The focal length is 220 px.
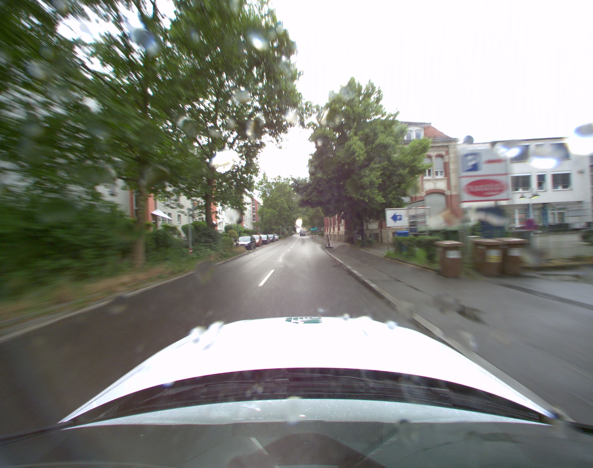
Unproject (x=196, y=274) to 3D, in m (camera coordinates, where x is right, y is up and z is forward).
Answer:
(-4.36, -1.71, 9.26)

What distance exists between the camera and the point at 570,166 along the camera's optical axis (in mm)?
23287

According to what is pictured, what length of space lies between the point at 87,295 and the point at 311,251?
15.1 m

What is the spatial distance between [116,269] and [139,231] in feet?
5.34

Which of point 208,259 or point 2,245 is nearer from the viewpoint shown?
point 2,245

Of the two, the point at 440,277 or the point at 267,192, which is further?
the point at 267,192

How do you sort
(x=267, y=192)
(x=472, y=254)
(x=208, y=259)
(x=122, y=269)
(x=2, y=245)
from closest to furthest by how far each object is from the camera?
(x=2, y=245)
(x=472, y=254)
(x=122, y=269)
(x=208, y=259)
(x=267, y=192)

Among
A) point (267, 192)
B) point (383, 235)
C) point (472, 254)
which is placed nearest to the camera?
point (472, 254)

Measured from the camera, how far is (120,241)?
764 centimetres

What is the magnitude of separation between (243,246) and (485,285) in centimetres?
1640

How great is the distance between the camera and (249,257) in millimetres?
15033

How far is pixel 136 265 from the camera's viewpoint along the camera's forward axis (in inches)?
336

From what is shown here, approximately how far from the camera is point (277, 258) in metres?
13.9

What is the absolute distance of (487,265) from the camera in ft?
21.3

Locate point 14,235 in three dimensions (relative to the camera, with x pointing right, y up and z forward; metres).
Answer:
(-6.40, -0.07, 4.96)

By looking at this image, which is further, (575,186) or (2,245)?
(575,186)

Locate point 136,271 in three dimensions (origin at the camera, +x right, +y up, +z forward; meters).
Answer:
(-5.30, -1.25, 7.15)

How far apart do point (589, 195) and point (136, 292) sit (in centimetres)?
3851

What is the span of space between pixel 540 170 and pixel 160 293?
3469cm

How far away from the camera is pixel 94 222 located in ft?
21.6

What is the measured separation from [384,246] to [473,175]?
11535 millimetres

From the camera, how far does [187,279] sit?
8.21 metres

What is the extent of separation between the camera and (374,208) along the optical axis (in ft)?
56.8
